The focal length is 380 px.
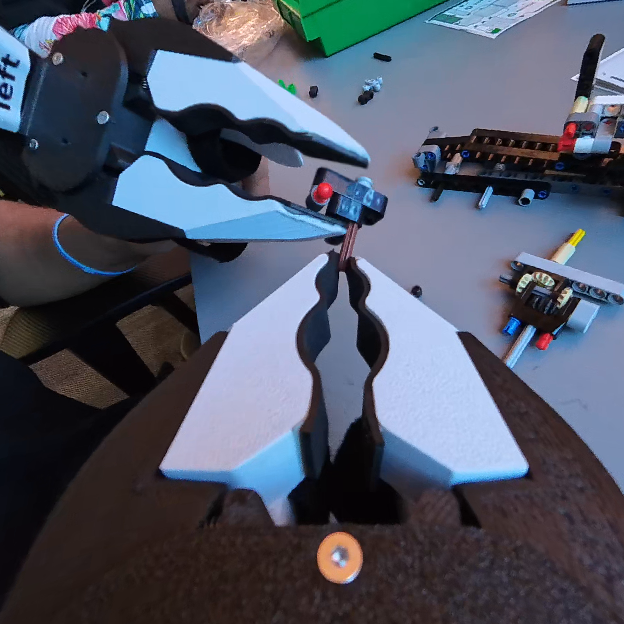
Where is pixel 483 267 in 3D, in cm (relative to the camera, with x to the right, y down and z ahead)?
(10.1, -2.5, 20.8)

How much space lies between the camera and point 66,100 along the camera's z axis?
0.174 m

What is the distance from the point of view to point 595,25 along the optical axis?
0.307 meters

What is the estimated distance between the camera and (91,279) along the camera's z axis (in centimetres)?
38.0

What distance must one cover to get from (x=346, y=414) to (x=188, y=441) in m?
0.127

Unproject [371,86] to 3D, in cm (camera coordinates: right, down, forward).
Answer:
(6.3, -22.9, 36.9)

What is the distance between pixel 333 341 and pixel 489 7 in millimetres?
445

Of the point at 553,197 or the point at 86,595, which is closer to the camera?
the point at 86,595

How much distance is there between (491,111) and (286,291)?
0.283 m

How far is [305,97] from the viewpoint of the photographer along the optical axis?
0.418 meters

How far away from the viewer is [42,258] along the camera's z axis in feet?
1.147

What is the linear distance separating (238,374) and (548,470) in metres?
0.063

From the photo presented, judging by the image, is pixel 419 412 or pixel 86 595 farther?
pixel 419 412

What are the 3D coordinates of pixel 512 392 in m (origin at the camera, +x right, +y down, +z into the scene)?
(0.042, 0.017, 0.075)

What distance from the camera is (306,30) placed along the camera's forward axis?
1.412ft

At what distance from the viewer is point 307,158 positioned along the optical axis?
1.120 feet

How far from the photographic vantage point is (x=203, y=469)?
2.66 inches

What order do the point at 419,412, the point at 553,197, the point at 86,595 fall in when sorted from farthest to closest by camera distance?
the point at 553,197
the point at 419,412
the point at 86,595

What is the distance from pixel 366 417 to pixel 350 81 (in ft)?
1.418

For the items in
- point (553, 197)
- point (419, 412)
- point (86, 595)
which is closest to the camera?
point (86, 595)

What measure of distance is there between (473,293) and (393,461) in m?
0.157

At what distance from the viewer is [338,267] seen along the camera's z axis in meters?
0.138
